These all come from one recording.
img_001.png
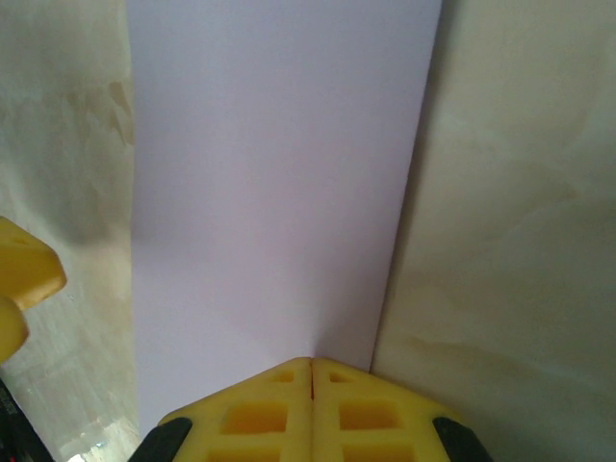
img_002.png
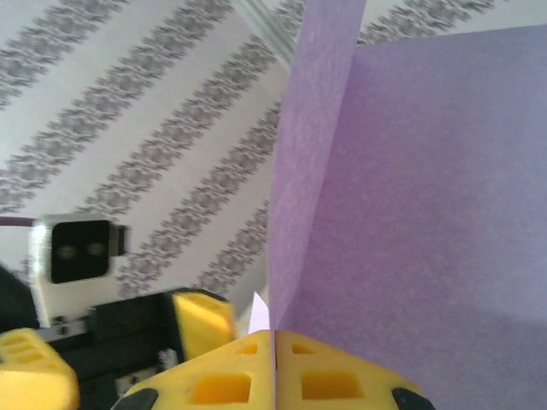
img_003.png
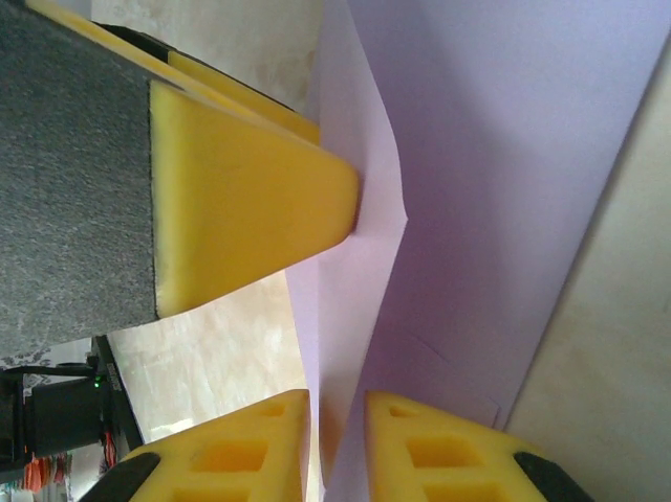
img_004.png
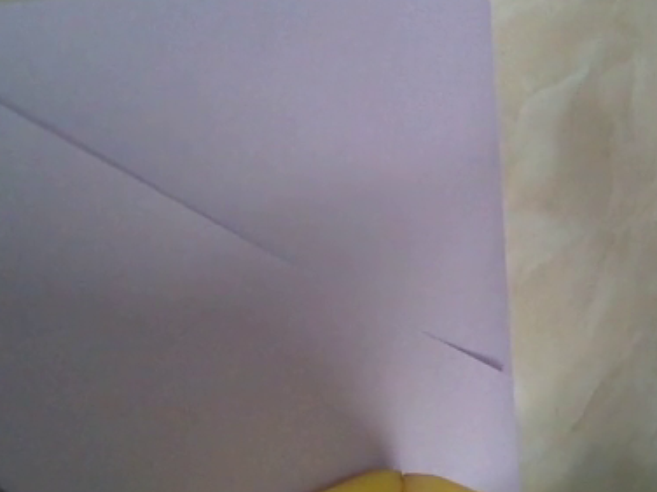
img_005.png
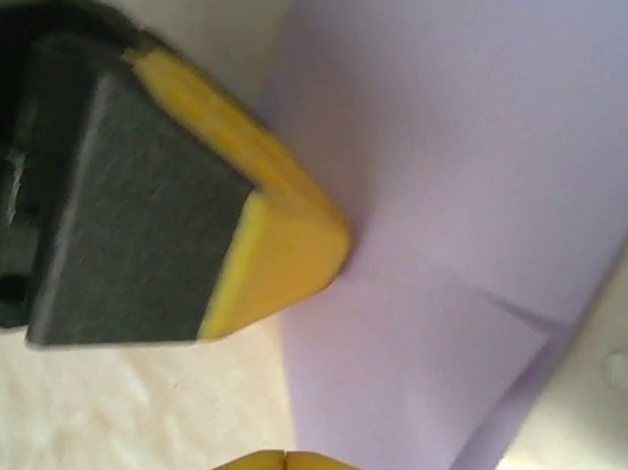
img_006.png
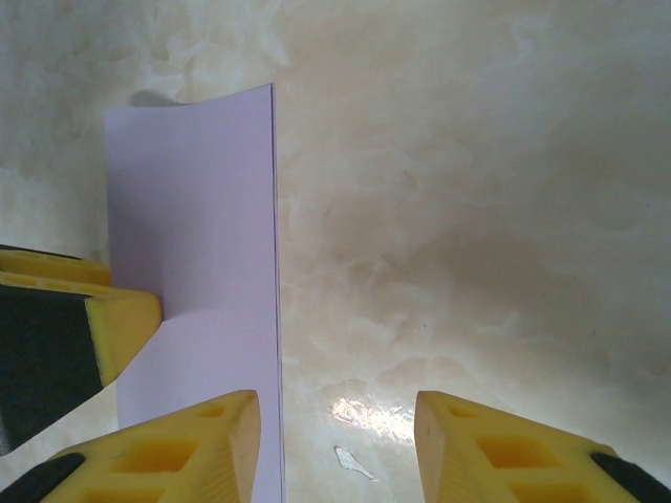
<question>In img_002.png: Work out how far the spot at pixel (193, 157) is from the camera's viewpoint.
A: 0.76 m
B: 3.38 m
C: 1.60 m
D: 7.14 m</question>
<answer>A</answer>
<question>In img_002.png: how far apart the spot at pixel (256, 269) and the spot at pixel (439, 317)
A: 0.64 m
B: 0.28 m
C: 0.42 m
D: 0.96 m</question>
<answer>A</answer>
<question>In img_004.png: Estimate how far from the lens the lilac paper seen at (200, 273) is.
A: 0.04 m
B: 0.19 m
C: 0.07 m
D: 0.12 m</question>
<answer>C</answer>
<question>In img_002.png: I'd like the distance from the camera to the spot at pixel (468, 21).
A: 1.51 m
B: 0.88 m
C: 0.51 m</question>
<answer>C</answer>
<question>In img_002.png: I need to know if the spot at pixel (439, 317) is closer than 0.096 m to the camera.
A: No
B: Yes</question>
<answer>A</answer>
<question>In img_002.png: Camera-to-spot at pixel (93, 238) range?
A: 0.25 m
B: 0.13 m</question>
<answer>A</answer>
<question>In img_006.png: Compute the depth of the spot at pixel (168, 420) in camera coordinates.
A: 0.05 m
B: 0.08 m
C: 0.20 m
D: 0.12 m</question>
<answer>B</answer>
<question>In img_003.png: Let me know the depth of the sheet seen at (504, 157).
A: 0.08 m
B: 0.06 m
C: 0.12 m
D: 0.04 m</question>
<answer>A</answer>
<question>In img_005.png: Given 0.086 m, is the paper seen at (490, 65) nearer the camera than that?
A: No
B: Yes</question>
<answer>A</answer>
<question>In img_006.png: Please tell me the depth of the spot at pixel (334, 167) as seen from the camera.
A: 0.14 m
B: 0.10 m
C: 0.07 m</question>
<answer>A</answer>
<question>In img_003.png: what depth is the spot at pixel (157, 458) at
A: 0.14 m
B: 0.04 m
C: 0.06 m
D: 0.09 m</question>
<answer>C</answer>
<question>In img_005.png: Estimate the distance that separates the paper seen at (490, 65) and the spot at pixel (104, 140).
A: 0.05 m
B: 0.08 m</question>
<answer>B</answer>
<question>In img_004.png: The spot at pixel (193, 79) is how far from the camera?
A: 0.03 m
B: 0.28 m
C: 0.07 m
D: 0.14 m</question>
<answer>C</answer>
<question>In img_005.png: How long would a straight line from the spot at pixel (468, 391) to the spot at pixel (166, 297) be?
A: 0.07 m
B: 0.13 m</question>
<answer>A</answer>
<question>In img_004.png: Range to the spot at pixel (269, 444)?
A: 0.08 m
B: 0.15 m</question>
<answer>A</answer>
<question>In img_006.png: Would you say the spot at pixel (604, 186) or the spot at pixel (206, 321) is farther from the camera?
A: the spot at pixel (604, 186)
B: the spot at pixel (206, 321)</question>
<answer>B</answer>
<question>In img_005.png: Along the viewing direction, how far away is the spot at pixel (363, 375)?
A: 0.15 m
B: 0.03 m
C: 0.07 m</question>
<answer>A</answer>
